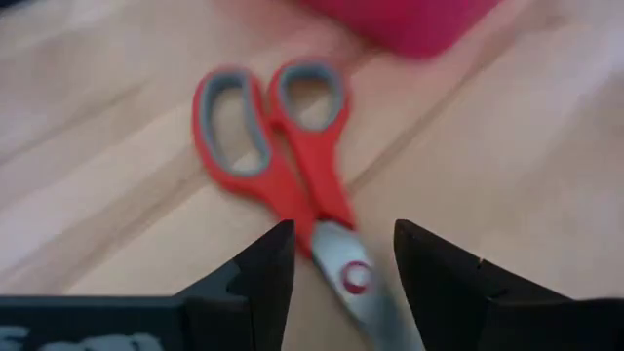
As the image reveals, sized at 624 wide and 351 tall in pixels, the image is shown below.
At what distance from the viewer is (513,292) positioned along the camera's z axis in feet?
0.193

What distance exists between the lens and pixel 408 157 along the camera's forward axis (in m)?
0.149

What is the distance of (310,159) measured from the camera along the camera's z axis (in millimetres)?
134

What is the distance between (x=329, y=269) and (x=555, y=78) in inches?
6.75

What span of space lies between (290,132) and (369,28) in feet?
0.276

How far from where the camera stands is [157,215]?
0.133 meters

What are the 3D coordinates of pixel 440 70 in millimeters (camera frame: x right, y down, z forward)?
(73, -61, 180)

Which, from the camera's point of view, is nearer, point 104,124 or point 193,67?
point 104,124

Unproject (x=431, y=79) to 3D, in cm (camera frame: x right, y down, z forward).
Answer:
(6.7, -5.5, 17.6)

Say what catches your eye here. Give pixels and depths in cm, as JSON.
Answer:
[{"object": "scissors", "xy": [282, 167], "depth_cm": 13.3}]

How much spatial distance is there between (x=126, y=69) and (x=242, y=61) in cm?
6.6

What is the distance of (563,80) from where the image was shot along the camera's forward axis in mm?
177

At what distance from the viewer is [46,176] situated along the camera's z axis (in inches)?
5.59

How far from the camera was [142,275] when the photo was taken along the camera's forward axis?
0.394ft

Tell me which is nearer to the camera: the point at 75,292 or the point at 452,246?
the point at 452,246

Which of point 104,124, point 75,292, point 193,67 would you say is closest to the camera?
point 75,292

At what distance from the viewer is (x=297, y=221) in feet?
0.402
